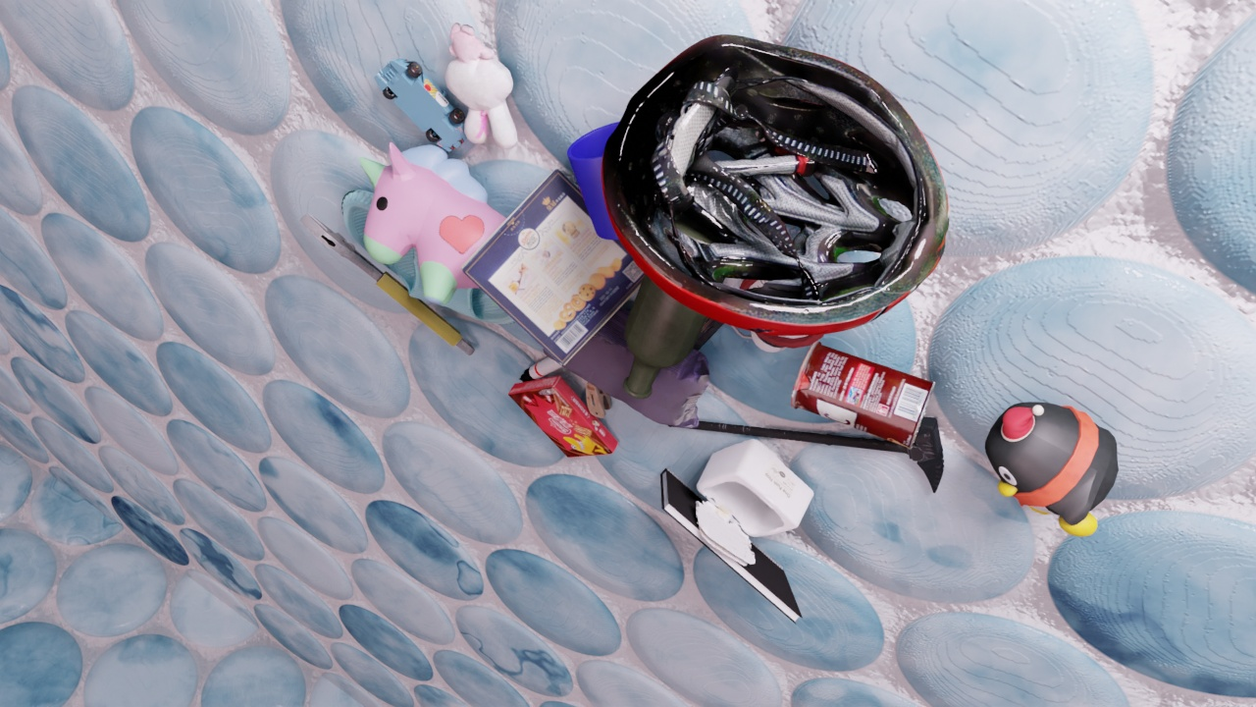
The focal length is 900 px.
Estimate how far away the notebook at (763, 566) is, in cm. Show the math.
Opposite edges: (660, 484), (798, 606)
Real span across the line of sight ≈ 22.5 cm
Span in the image = √((798 − 660)² + (606 − 484)²) = 184 px
Depth = focal length × real span / span in the image = 900 × 22.5 / 184 = 110.1 cm
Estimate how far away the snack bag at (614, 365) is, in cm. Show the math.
Opposite edges: (579, 350), (698, 422)
Real span across the line of sight ≈ 15.5 cm
Span in the image = √((698 − 579)² + (422 − 350)²) = 139 px
Depth = focal length × real span / span in the image = 900 × 15.5 / 139 = 100.4 cm
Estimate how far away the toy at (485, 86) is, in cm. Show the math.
Opposite edges: (468, 25), (479, 145)
Real span across the line of sight ≈ 11.8 cm
Span in the image = √((479 − 468)² + (145 − 25)²) = 121 px
Depth = focal length × real span / span in the image = 900 × 11.8 / 121 = 87.8 cm
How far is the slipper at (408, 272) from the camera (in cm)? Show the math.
Opposite edges: (347, 191), (497, 323)
Real span across the line of sight ≈ 24.1 cm
Span in the image = √((497 − 347)² + (323 − 191)²) = 200 px
Depth = focal length × real span / span in the image = 900 × 24.1 / 200 = 108.5 cm
